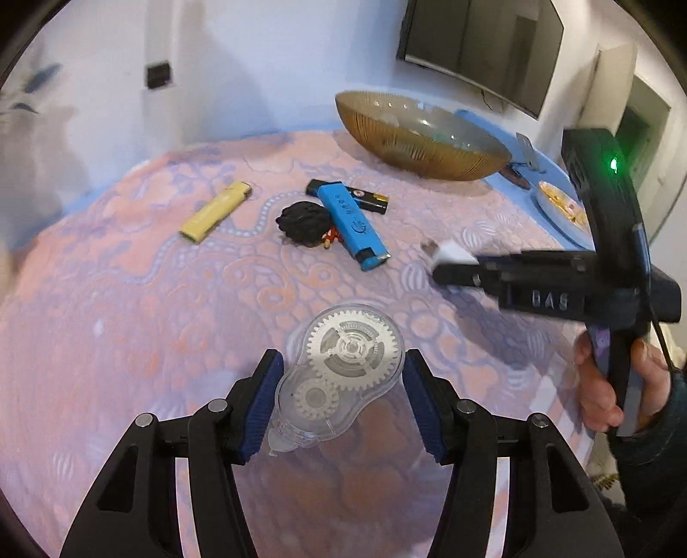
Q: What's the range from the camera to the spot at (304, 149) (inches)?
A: 12.2
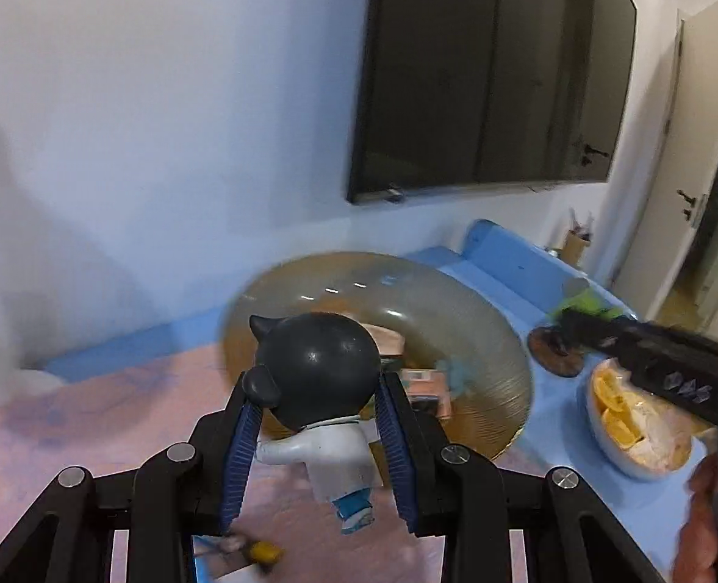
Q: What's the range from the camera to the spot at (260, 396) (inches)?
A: 4.1
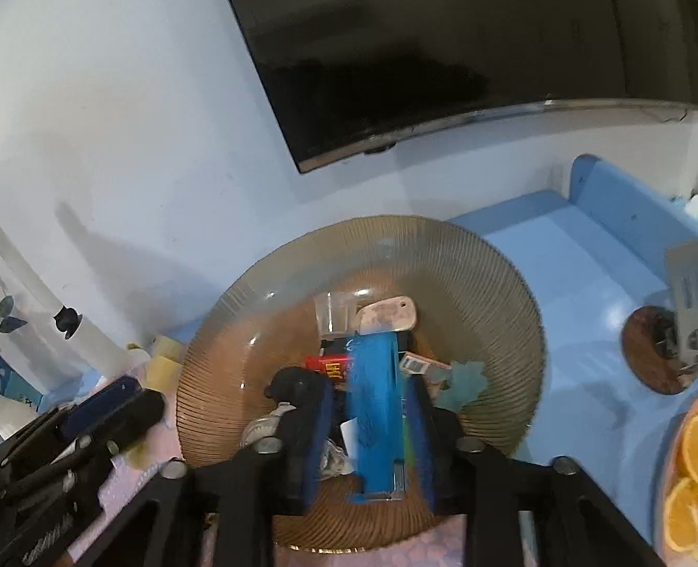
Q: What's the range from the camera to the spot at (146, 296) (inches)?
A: 14.8
